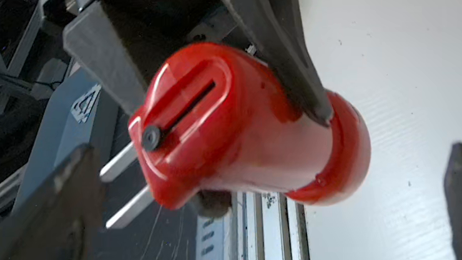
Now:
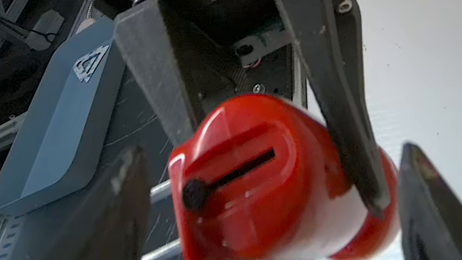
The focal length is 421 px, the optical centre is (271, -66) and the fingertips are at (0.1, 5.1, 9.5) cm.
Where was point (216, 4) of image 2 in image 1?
out of view
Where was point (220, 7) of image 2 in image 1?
[164, 2]
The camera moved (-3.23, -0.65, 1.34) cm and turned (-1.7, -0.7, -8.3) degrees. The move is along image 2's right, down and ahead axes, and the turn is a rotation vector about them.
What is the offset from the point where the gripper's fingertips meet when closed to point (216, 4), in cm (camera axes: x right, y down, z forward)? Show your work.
Match in image 1: out of view, so can't triangulate
Depth by eye ≈ 17.0 cm
Right of the camera ≈ -2.2 cm
Down from the camera ≈ 2.6 cm
Offset = (right, down, depth) − fingertips = (-2.2, 2.6, 17.0) − (0.1, 5.1, 9.5) = (-2.3, -2.5, 7.5) cm
Would the fingertips close on that exact spot? no
